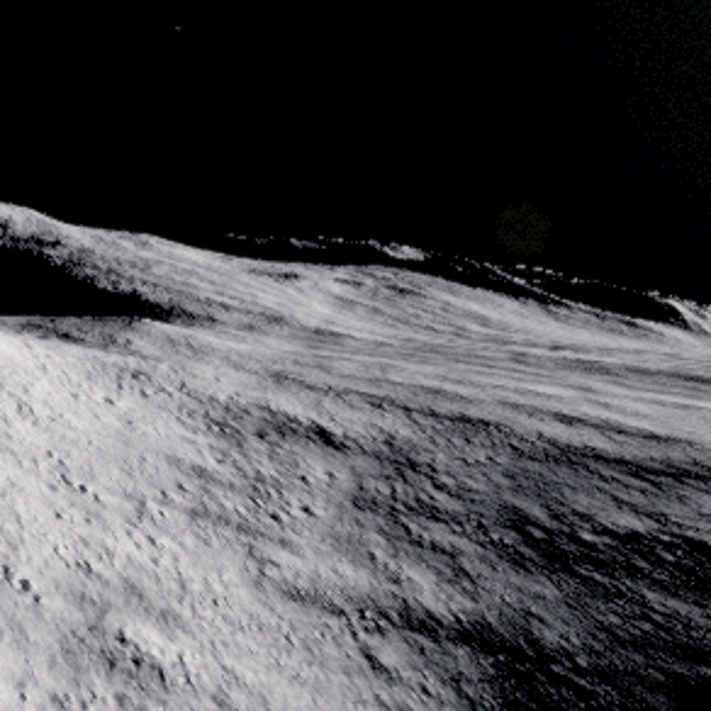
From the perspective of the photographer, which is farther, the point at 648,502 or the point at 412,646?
the point at 648,502

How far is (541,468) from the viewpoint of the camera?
71.5 m

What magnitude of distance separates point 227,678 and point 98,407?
31017mm

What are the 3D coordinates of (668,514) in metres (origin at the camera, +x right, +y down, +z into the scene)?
(25.59, 13.05, 63.39)

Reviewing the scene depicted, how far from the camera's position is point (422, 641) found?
136 feet

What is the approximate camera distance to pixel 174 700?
31.5 metres

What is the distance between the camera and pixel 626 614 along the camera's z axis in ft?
155

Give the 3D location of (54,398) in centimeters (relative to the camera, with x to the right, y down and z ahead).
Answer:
(-2191, 316, 5786)

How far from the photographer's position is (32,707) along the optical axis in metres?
28.1

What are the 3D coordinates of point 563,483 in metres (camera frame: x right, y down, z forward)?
(18.36, 11.26, 68.33)

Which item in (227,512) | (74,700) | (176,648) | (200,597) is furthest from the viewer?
(227,512)

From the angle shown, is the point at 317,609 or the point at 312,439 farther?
the point at 312,439

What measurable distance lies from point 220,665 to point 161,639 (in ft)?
9.22

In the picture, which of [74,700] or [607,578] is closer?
[74,700]

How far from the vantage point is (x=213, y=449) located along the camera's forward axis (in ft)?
197

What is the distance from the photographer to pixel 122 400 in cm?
6440

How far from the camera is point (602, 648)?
43602 millimetres

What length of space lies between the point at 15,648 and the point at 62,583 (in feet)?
17.4

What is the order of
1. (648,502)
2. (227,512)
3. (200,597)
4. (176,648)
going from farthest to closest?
(648,502) > (227,512) > (200,597) > (176,648)

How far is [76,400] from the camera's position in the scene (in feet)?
195

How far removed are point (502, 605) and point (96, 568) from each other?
23.3 meters

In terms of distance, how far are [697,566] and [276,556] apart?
2982 cm

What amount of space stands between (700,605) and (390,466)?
1025 inches
